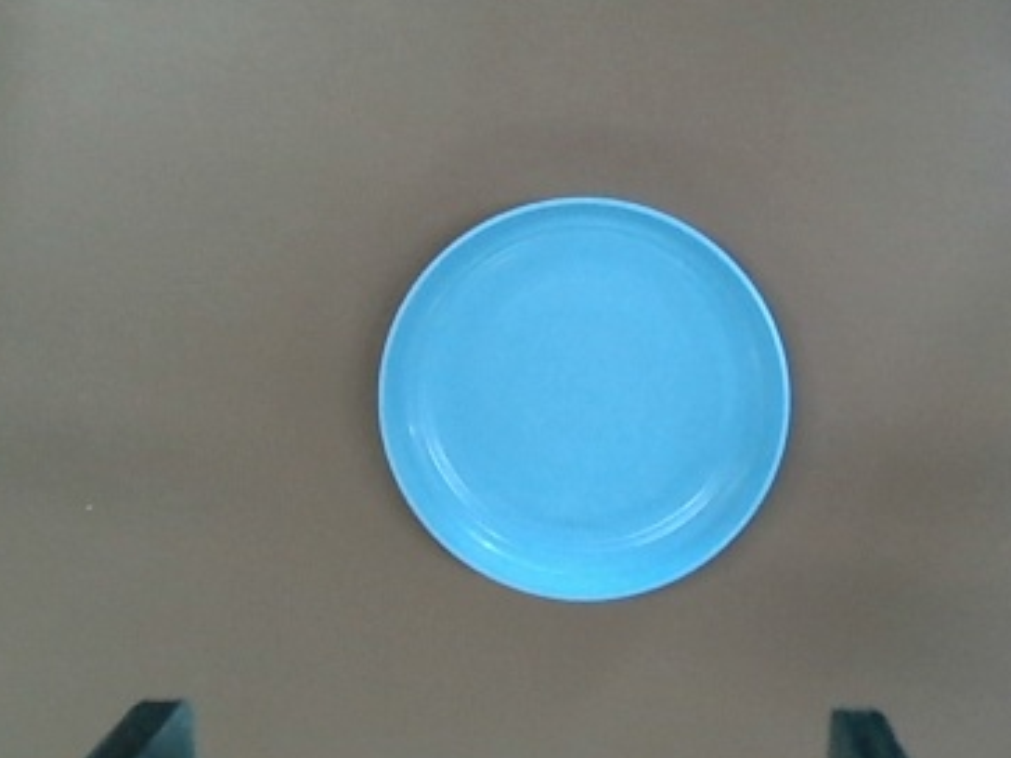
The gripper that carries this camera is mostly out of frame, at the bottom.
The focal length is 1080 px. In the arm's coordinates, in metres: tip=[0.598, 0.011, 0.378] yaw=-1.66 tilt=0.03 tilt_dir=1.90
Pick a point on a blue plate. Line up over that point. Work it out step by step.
Blue plate: pixel (580, 366)
Where the gripper would land: (583, 364)
Error right in the image: about -0.001 m
Error up in the image: about -0.001 m
Image right, in the arm's axes = (cos(yaw), sin(yaw)) = (cos(-1.66), sin(-1.66)) = (-0.089, -0.996)
Image up, in the arm's axes = (-sin(yaw), cos(yaw)) = (0.996, -0.089)
Move = error right * image right + error up * image up = -0.001 * (-0.089, -0.996) + (-0.001) * (0.996, -0.089) = (-0.001, 0.001) m
Target = tip + move = (0.598, 0.011) + (-0.001, 0.001) = (0.597, 0.012) m
Length of the move = sqrt((-0.001)^2 + 0.001^2) = 0.001 m
Lined up before moving (within 0.02 m)? 0.001 < 0.02, so yes
